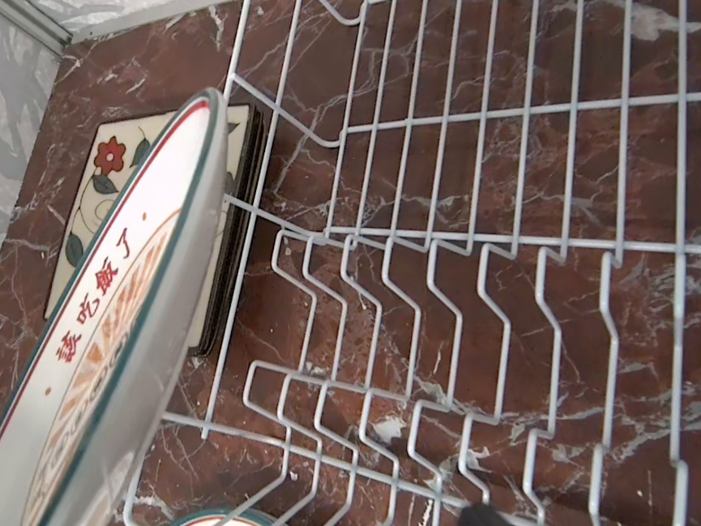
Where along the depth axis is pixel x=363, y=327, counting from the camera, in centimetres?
roughly 42 centimetres
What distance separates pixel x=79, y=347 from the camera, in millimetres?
roughly 227 millimetres
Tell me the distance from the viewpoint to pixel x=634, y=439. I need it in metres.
roughly 0.34 metres
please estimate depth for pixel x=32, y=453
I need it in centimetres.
roughly 21 centimetres
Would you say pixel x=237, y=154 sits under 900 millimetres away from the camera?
yes
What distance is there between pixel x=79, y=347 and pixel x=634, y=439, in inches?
roughly 11 inches
